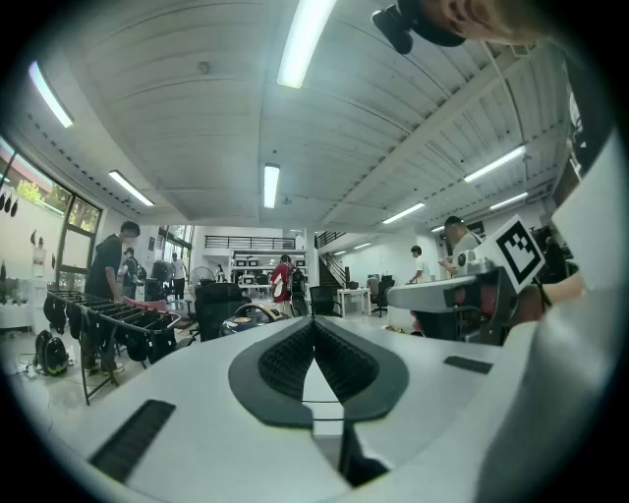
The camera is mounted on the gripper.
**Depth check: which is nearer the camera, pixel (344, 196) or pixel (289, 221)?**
pixel (344, 196)

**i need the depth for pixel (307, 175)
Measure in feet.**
approx. 7.8 feet

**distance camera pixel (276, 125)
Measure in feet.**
approx. 4.6 feet

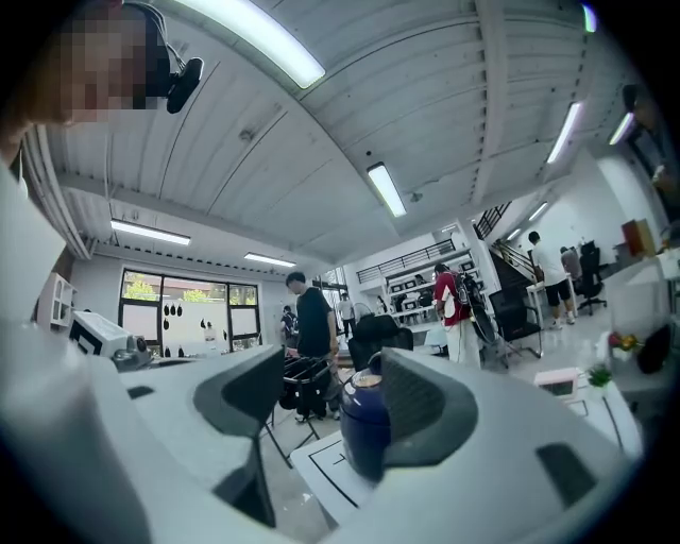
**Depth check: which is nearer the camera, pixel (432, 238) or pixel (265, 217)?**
pixel (265, 217)

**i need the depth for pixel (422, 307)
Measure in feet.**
approx. 9.3 feet

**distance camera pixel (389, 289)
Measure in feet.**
approx. 10.8 feet

